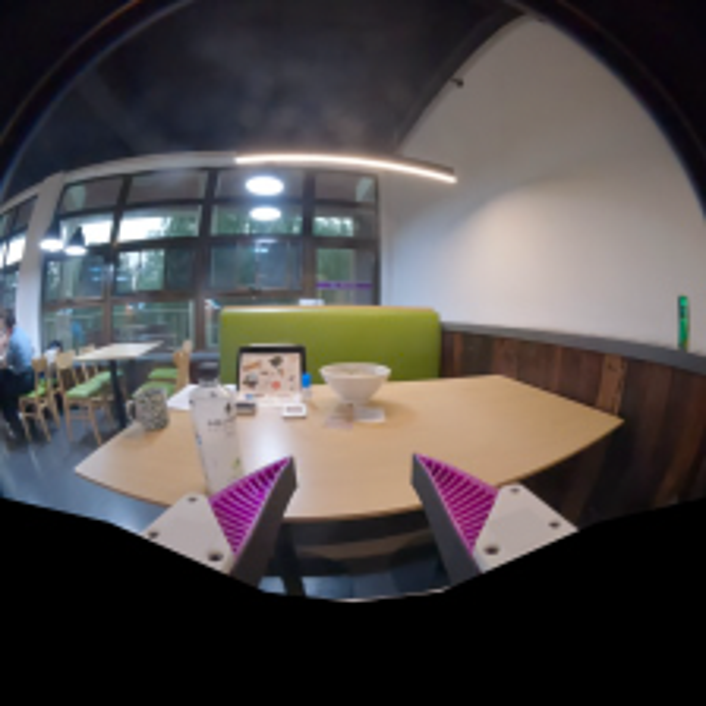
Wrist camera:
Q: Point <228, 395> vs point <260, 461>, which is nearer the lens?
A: point <228, 395>
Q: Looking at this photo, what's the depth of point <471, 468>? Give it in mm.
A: 434
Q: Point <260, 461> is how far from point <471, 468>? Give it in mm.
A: 390
